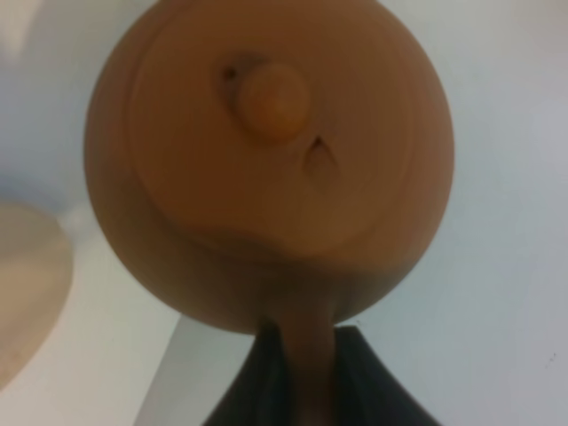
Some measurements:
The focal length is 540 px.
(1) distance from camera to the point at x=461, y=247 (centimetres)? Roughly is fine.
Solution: 38 centimetres.
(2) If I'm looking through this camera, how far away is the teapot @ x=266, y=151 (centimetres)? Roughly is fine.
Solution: 14 centimetres.
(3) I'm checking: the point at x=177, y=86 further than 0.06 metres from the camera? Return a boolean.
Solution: True
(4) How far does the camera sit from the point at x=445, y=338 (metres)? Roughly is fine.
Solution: 0.41 metres.
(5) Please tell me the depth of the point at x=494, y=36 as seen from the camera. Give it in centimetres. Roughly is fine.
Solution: 34 centimetres.
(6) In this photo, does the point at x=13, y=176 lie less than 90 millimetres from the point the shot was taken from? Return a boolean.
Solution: False
